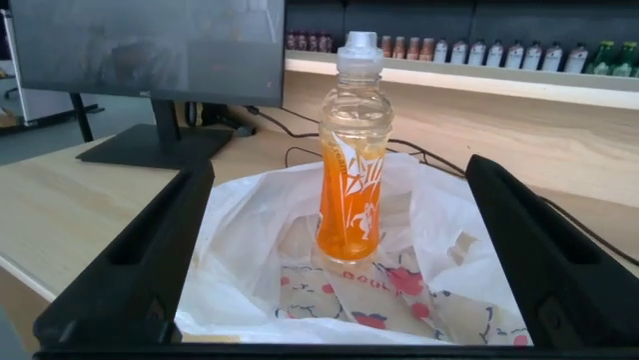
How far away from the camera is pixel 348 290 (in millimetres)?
323

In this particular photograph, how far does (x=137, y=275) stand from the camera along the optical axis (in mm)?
71

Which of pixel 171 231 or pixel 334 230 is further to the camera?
pixel 334 230

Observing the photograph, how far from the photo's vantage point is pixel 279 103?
0.543 meters

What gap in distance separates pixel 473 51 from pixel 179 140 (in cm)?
162.1

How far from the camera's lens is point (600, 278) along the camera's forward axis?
0.232ft

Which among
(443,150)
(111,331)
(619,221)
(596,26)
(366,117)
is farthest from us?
(596,26)

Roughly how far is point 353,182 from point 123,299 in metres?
0.244

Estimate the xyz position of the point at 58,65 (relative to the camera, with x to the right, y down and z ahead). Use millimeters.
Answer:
(-467, -207, 570)

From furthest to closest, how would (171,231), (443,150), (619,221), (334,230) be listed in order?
(443,150) > (619,221) > (334,230) > (171,231)

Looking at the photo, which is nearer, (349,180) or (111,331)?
(111,331)

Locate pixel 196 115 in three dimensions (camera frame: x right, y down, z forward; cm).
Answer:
(-27.9, -14.8, 72.5)

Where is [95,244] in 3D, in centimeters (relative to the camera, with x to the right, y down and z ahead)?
(-26.4, 7.3, 37.8)

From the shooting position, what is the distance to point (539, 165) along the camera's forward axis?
0.521 meters

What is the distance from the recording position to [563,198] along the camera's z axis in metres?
0.500

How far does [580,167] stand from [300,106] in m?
0.494

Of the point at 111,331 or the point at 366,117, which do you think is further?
the point at 366,117

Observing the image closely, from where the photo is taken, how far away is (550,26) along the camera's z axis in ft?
5.573

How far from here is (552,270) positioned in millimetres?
78

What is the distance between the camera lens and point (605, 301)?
6.6 cm

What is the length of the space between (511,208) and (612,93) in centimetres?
40.2

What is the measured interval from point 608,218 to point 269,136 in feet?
1.949

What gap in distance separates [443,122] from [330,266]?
34.7cm
